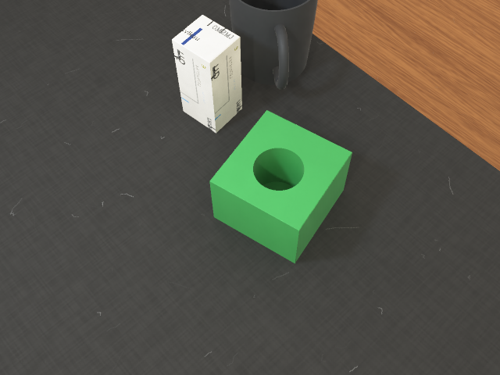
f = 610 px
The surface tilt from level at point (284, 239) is 90 degrees.
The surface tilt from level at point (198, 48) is 1 degree.
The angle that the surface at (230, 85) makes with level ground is 90 degrees.
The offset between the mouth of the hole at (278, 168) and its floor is 5.5 centimeters.
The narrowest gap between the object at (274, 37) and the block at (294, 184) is 4.6 centimeters.
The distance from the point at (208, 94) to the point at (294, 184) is 11.7 centimeters.
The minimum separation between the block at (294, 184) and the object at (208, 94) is 5.2 centimeters.
